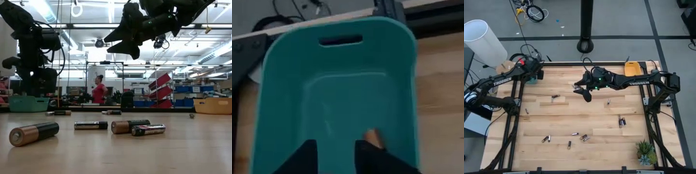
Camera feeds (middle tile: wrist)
dist the teal tray at (x=333, y=81) to the spot at (x=296, y=127)?
A) 5.1 cm
B) 2.5 cm

A

dist the spot at (x=434, y=168) to the spot at (x=424, y=99)?
A) 7.7 cm
B) 5.3 cm
C) 3.6 cm
D) 2.5 cm

B

dist the spot at (x=392, y=163) to the spot at (x=295, y=130)?
A) 13.4 cm
B) 22.0 cm

A

dist the spot at (x=410, y=170) to the spot at (x=261, y=35)?
A) 7.0 cm
B) 19.9 cm
C) 33.5 cm
D) 11.8 cm

B

is the teal tray at (x=333, y=81) nearer to camera compared to the spot at (x=410, y=170)
A) Yes
B) No

B

For this image, is the spot at (x=434, y=168) less than 47 cm away from the camera?
A) No
B) Yes

B

Please tell me the depth of the spot at (x=392, y=163) as seen from the camera.
A) 15.3 cm
B) 8.1 cm

B

